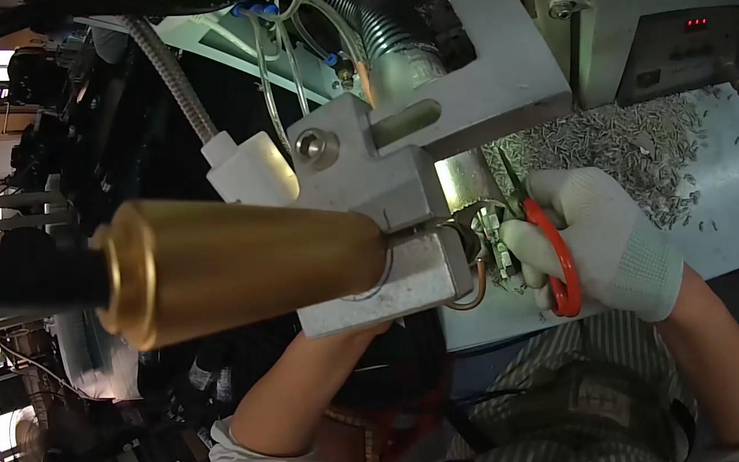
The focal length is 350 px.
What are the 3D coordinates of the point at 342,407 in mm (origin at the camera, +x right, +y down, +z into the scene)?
(-62, 357, 648)

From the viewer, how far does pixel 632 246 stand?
5.63 inches

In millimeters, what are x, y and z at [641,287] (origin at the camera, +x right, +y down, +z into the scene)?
(139, 25, 138)

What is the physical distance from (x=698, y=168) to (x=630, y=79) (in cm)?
8.7

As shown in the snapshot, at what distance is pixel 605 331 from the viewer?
0.357 metres

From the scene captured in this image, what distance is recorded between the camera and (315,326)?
23.6 centimetres

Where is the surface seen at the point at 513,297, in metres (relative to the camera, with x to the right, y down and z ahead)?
(0.110, 0.049, 0.249)

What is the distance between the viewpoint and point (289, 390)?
0.840 feet

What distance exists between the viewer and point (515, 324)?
24.7cm

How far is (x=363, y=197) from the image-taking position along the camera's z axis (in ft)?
0.240

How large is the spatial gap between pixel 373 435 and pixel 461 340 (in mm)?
491

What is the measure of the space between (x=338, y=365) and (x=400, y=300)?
0.245ft

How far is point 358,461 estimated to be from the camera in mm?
647

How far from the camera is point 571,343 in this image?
1.205 ft

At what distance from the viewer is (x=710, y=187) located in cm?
16.6
